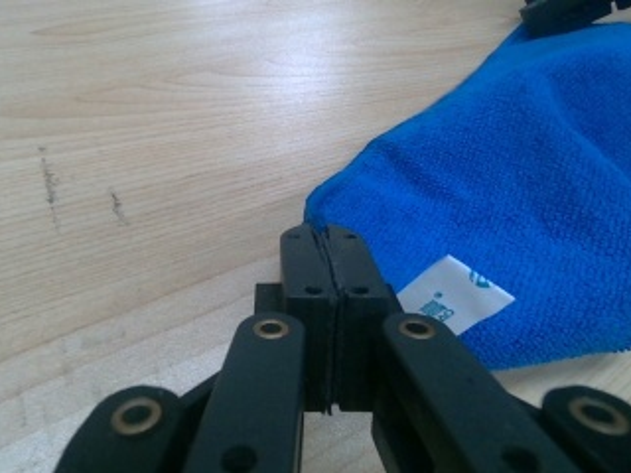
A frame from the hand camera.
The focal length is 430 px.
the point at (355, 259) or the point at (174, 207) farther away ... The point at (174, 207).
distance from the point at (139, 138) to the point at (174, 207) ... 3.9cm.
depth at the point at (286, 194) ... 16.8cm.
the point at (139, 138) camera depth ... 16.9cm.
